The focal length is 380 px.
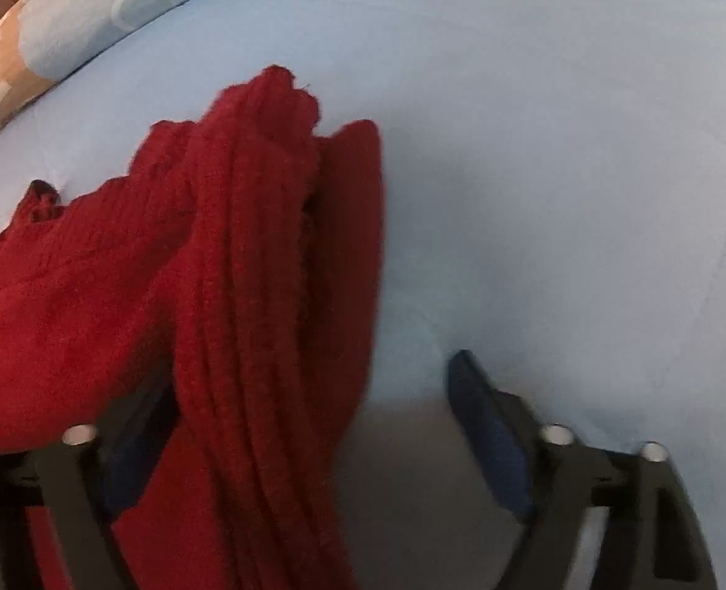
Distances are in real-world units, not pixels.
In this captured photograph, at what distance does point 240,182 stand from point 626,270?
121 mm

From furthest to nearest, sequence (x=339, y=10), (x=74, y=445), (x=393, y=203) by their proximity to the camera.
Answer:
(x=339, y=10)
(x=393, y=203)
(x=74, y=445)

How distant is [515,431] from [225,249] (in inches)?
3.05

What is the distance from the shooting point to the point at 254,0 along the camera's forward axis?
25.3 cm

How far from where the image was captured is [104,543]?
0.041m

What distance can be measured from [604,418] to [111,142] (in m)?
0.328

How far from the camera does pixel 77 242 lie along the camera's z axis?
136mm

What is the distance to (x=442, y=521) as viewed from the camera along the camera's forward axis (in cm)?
9.6

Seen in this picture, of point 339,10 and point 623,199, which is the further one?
point 339,10

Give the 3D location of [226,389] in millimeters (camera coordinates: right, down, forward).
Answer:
(-29, 21, 76)

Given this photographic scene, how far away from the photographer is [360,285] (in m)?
0.111

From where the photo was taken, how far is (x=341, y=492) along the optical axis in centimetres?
10.6

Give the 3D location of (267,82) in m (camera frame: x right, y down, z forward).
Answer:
(-0.031, -0.071, 0.111)

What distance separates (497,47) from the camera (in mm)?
152

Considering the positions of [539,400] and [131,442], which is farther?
[539,400]

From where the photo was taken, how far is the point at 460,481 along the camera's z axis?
3.90 inches

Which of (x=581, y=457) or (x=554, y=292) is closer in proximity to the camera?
(x=581, y=457)

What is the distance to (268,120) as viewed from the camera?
0.343 ft

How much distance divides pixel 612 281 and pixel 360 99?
0.436 feet

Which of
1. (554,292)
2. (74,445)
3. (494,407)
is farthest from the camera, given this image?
(554,292)

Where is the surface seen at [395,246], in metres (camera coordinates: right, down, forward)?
(0.011, -0.016, 0.131)

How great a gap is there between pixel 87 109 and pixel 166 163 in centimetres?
26.4

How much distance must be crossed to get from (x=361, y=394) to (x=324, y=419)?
14 mm
